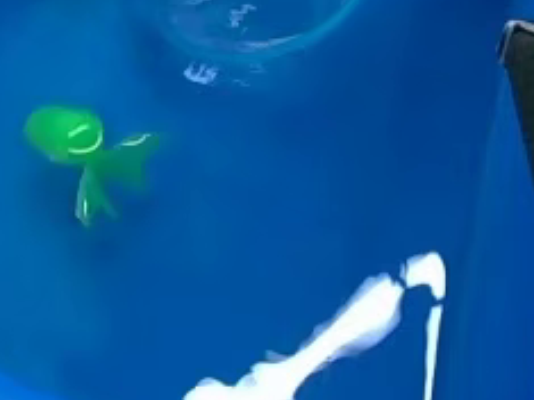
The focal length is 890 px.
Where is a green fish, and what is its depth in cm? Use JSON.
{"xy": [64, 135], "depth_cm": 23.0}
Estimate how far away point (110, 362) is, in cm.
20.1
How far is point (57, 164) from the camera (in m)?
0.237
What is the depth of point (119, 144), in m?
0.239
